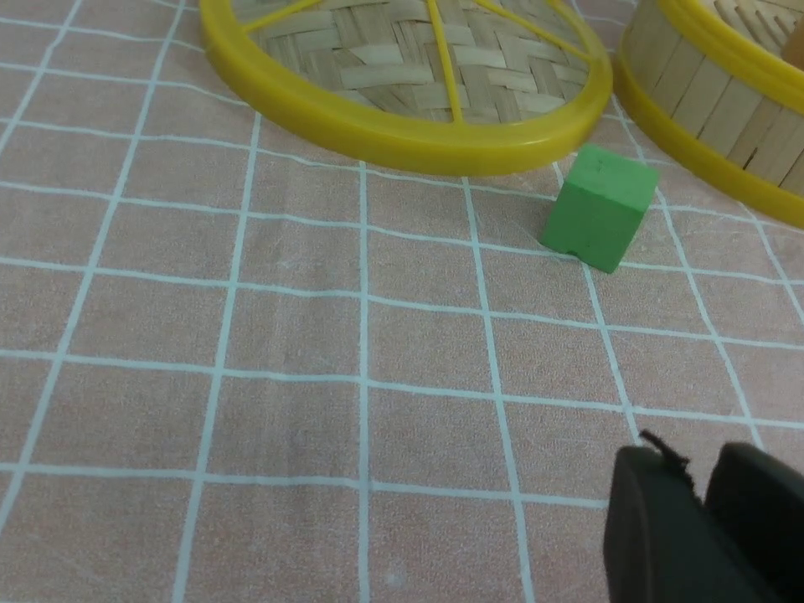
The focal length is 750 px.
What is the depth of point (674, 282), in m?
0.298
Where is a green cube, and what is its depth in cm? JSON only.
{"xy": [599, 208], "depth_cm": 27.9}
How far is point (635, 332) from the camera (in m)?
0.275
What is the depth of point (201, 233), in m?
0.263
